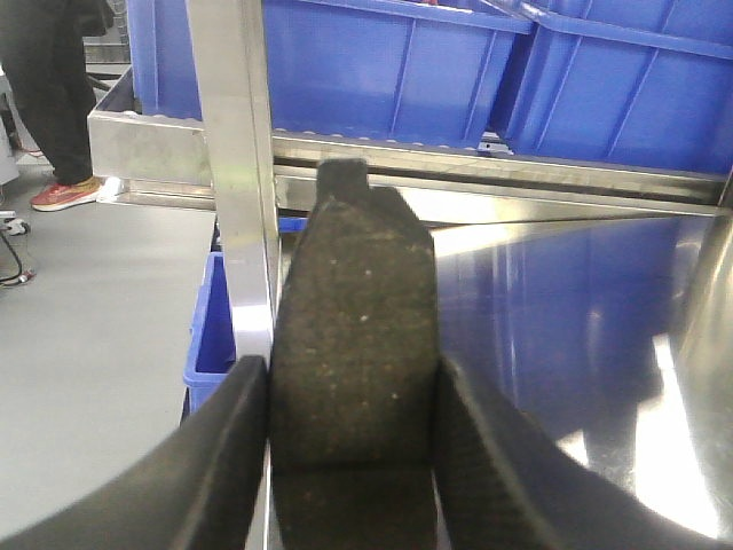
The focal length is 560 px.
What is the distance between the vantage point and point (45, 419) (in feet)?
4.51

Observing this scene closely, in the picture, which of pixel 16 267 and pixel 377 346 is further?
pixel 16 267

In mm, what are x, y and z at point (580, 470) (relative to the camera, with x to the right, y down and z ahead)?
(32, 31, 81)

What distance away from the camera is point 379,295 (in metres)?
0.11

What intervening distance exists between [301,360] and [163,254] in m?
1.99

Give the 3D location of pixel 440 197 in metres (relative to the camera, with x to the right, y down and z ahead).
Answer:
(0.096, -0.060, 0.650)

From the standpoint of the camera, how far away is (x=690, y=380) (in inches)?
17.92

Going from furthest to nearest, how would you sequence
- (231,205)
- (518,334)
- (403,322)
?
(231,205) → (518,334) → (403,322)

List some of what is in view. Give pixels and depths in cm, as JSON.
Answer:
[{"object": "steel table", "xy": [596, 345], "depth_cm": 48.9}]

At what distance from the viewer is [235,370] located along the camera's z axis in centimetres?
10.6

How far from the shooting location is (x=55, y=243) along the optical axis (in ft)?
6.65

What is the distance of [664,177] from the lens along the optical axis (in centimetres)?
71.9

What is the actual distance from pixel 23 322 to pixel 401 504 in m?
1.85

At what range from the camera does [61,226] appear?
2.13 m

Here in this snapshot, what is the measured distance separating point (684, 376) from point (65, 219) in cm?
220.1

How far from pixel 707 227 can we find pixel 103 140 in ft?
2.25

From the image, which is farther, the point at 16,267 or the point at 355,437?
the point at 16,267

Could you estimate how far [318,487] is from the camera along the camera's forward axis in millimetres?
115
